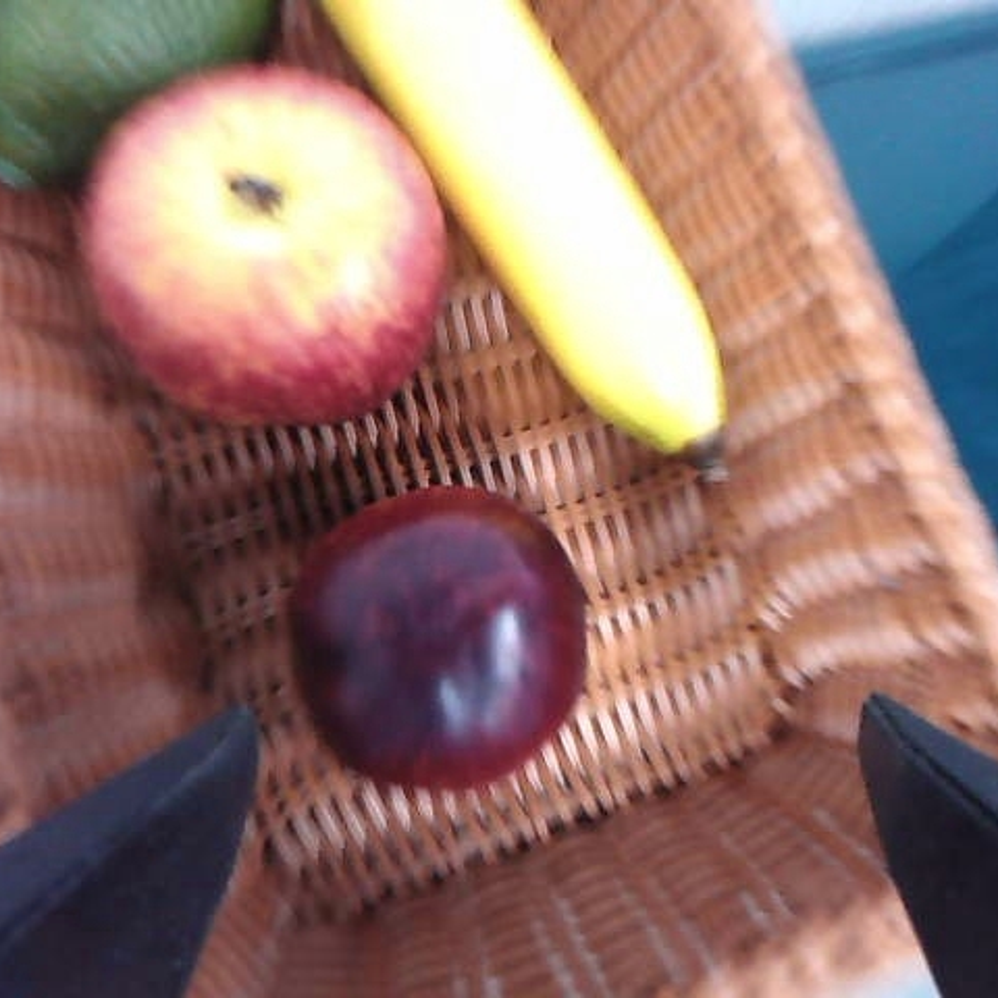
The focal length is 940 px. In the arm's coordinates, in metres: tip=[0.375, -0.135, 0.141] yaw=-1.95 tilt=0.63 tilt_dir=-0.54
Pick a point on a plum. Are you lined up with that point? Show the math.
Plum: pixel (437, 635)
Where the gripper would land if it went straight down: (537, 733)
Offset right in the picture ~ -0.019 m
Offset up in the picture ~ 0.017 m
Picture right, in the arm's axes = (cos(yaw), sin(yaw)) = (cos(-1.95), sin(-1.95)) = (-0.370, -0.929)
Picture up, in the arm's axes = (-sin(yaw), cos(yaw)) = (0.929, -0.370)
Move = offset right * picture right + offset up * picture up = -0.019 * (-0.370, -0.929) + 0.017 * (0.929, -0.370) = (0.023, 0.011) m
Target = tip + move = (0.375, -0.135) + (0.023, 0.011) = (0.398, -0.124) m
Distance to move = sqrt(0.023**2 + 0.011**2) = 0.025 m
Lined up (within 0.02 m)? 0.025 >= 0.02, so no
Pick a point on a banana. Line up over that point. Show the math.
Banana: pixel (537, 219)
Where the gripper would land if it went straight down: (537, 733)
Offset right in the picture ~ 0.000 m
Offset up in the picture ~ 0.110 m
Picture right, in the arm's axes = (cos(yaw), sin(yaw)) = (cos(-1.95), sin(-1.95)) = (-0.370, -0.929)
Picture up, in the arm's axes = (-sin(yaw), cos(yaw)) = (0.929, -0.370)
Move = offset right * picture right + offset up * picture up = 0.000 * (-0.370, -0.929) + 0.110 * (0.929, -0.370) = (0.102, -0.041) m
Target = tip + move = (0.375, -0.135) + (0.102, -0.041) = (0.477, -0.176) m
Distance to move = sqrt(0.102**2 + (-0.041)**2) = 0.110 m
Lined up to begin with (within 0.02 m)? 0.110 >= 0.02, so no
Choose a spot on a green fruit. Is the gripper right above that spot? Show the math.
Green fruit: pixel (80, 65)
Where the gripper would land if it went straight down: (537, 733)
Offset right in the picture ~ -0.092 m
Offset up in the picture ~ 0.130 m
Picture right, in the arm's axes = (cos(yaw), sin(yaw)) = (cos(-1.95), sin(-1.95)) = (-0.370, -0.929)
Picture up, in the arm's axes = (-sin(yaw), cos(yaw)) = (0.929, -0.370)
Move = offset right * picture right + offset up * picture up = -0.092 * (-0.370, -0.929) + 0.130 * (0.929, -0.370) = (0.155, 0.037) m
Target = tip + move = (0.375, -0.135) + (0.155, 0.037) = (0.530, -0.098) m
Distance to move = sqrt(0.155**2 + 0.037**2) = 0.159 m
Lined up (within 0.02 m)? 0.159 >= 0.02, so no
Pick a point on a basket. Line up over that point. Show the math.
Basket: pixel (799, 564)
Where the gripper would land if it went straight down: (537, 733)
Offset right in the picture ~ 0.065 m
Offset up in the picture ~ 0.040 m
Picture right, in the arm's axes = (cos(yaw), sin(yaw)) = (cos(-1.95), sin(-1.95)) = (-0.370, -0.929)
Picture up, in the arm's axes = (-sin(yaw), cos(yaw)) = (0.929, -0.370)
Move = offset right * picture right + offset up * picture up = 0.065 * (-0.370, -0.929) + 0.040 * (0.929, -0.370) = (0.013, -0.075) m
Target = tip + move = (0.375, -0.135) + (0.013, -0.075) = (0.388, -0.210) m
Distance to move = sqrt(0.013**2 + (-0.075)**2) = 0.076 m
Lined up to begin with (within 0.02 m)? 0.076 >= 0.02, so no
